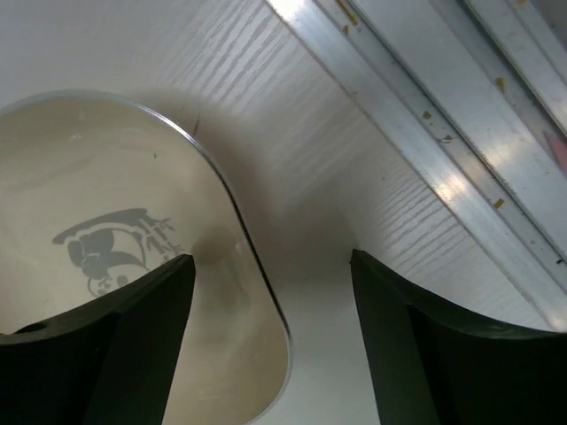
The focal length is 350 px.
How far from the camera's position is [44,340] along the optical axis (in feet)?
0.198

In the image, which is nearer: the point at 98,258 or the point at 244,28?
the point at 244,28

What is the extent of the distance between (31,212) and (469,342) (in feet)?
0.572

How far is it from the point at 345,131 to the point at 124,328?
0.098m

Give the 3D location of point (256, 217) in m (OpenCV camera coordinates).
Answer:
(-0.012, 0.001, 0.148)

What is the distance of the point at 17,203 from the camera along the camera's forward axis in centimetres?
15.3

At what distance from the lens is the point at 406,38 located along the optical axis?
12.5 centimetres

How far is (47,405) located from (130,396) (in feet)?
0.101

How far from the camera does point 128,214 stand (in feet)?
0.493

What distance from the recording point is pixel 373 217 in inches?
5.65

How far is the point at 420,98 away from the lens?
133 mm

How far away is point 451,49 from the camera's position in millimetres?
125

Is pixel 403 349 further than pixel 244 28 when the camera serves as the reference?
No

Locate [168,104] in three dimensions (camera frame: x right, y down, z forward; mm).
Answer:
(-45, -43, 134)

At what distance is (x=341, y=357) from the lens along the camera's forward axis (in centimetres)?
17.0

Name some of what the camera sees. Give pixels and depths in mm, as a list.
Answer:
- metal rail (443, 159): 139 mm
- cream plate (106, 248): 157 mm

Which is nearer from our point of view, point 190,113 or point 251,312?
point 190,113

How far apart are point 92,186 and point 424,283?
14.8 centimetres
